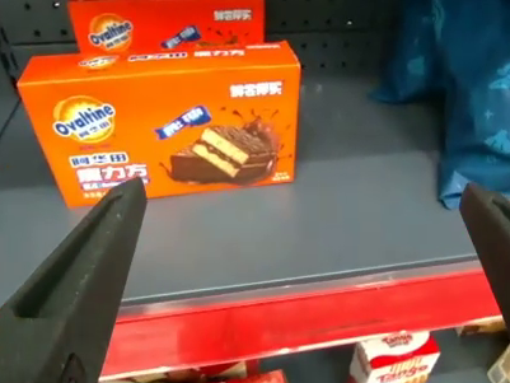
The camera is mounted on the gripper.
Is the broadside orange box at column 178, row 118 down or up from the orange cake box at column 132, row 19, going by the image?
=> Down.
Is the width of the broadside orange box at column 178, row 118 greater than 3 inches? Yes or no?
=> Yes.
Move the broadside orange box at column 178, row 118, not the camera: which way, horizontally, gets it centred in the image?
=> Right.
